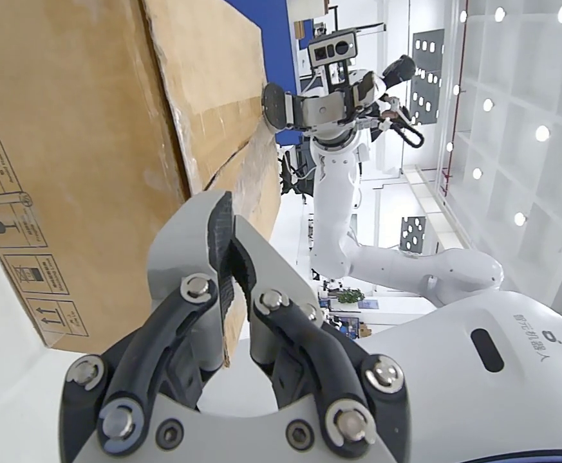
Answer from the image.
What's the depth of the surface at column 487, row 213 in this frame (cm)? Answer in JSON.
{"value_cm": 642}
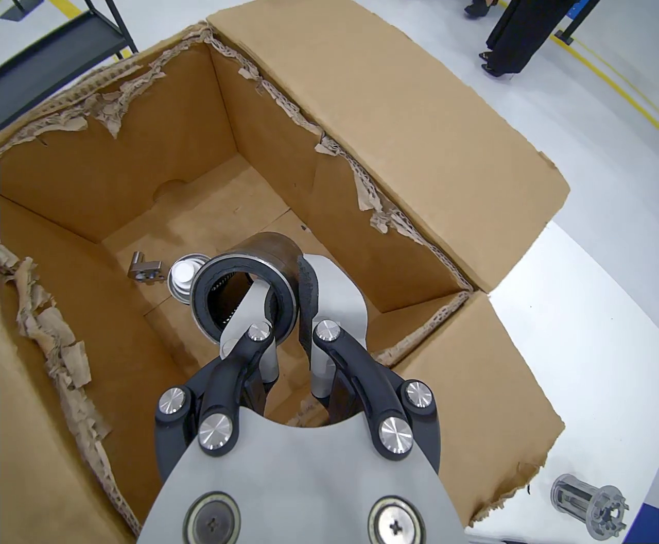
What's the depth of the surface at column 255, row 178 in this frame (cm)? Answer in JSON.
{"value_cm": 33}
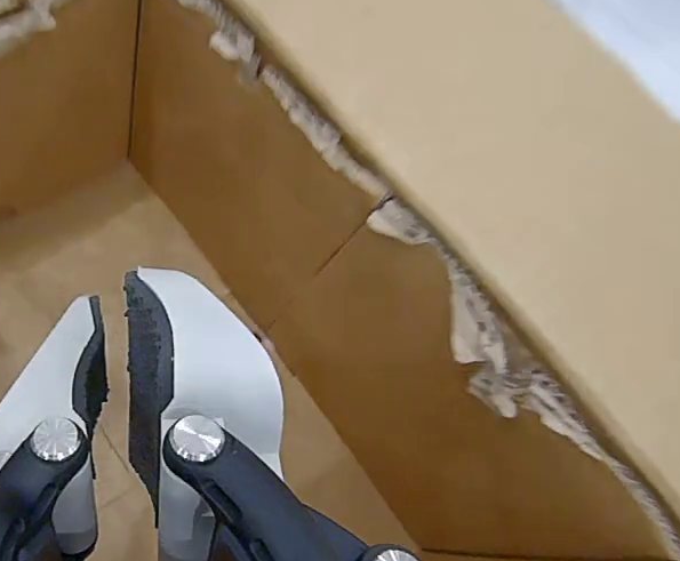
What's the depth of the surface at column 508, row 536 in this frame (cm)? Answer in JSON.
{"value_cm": 24}
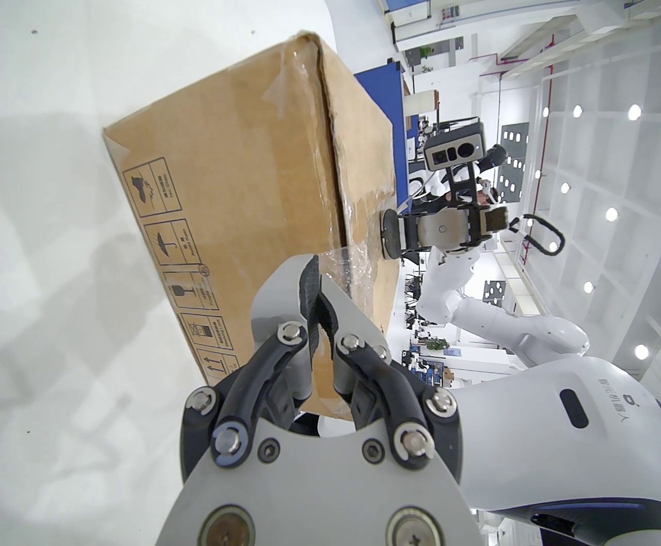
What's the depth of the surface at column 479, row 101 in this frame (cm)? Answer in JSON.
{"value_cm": 588}
